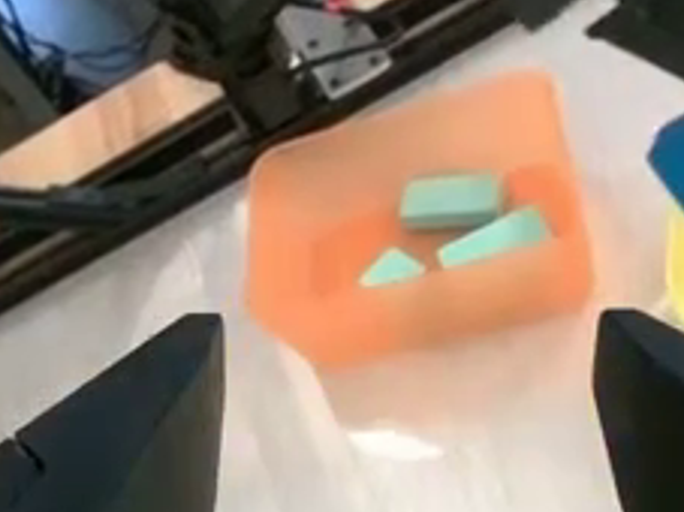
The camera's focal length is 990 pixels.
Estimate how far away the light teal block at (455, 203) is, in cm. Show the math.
Actual span ≈ 6.1 cm
Edges: (402, 203), (501, 203)
Span in the image = 501 − 402 = 99 px
Depth = focal length × actual span / span in the image = 990 × 6.1 / 99 = 61.0 cm
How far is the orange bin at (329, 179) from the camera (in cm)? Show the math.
Actual span ≈ 14.2 cm
Edges: (381, 112), (438, 343)
Span in the image = √((438 − 381)² + (343 − 112)²) = 238 px
Depth = focal length × actual span / span in the image = 990 × 14.2 / 238 = 59.1 cm
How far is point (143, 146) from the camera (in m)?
0.745
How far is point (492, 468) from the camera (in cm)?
48.5
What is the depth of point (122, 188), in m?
0.703
